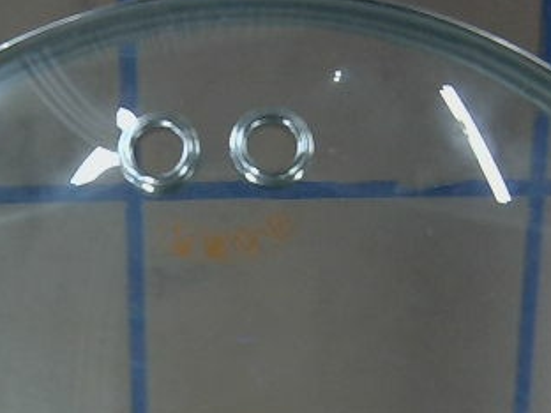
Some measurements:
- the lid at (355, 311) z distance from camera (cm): 46.7
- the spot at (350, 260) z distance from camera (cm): 46.0
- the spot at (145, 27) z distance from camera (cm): 20.0
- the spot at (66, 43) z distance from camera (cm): 19.6
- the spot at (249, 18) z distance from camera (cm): 20.2
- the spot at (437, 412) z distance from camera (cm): 49.5
